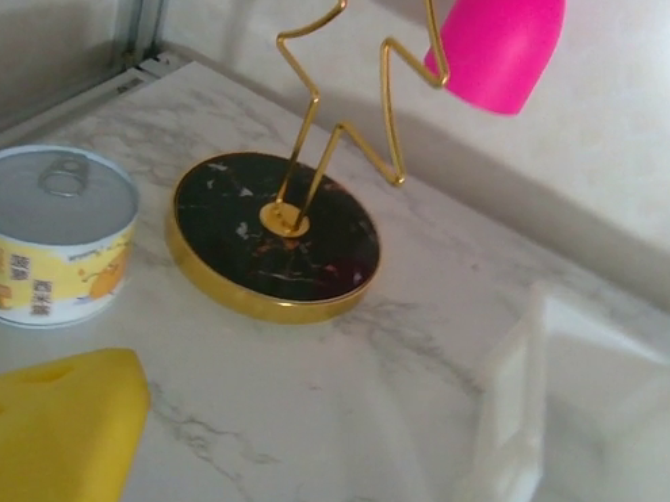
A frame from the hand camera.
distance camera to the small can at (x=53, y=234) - 24.6cm.
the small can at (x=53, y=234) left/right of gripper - Left.
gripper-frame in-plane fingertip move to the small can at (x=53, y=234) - Left: 16.8cm / down: 5.7cm.
